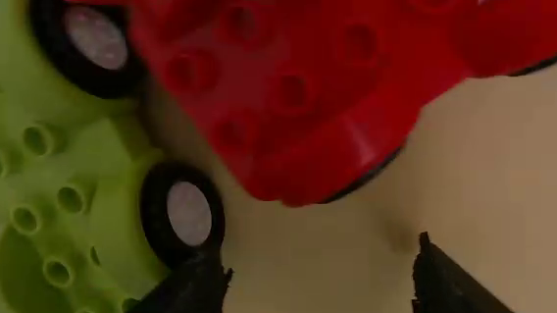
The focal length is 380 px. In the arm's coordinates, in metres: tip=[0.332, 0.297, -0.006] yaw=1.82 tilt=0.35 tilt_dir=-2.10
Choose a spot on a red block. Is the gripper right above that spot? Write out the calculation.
Red block: pixel (324, 74)
Spot straight below the gripper: (329, 236)
Offset right in the picture ≈ 0.004 m
Offset up in the picture ≈ 0.048 m
Picture right, in the arm's axes = (cos(yaw), sin(yaw)) = (cos(1.82), sin(1.82)) = (-0.247, 0.969)
Picture up, in the arm's axes = (-sin(yaw), cos(yaw)) = (-0.969, -0.247)
Move = offset right * picture right + offset up * picture up = 0.004 * (-0.247, 0.969) + 0.048 * (-0.969, -0.247) = (-0.048, -0.008) m
Goal = tip + move = (0.332, 0.297) + (-0.048, -0.008) = (0.284, 0.289) m
Distance to move = sqrt((-0.048)^2 + (-0.008)^2) = 0.049 m
Lined up (within 0.02 m)? 0.049 >= 0.02, so no
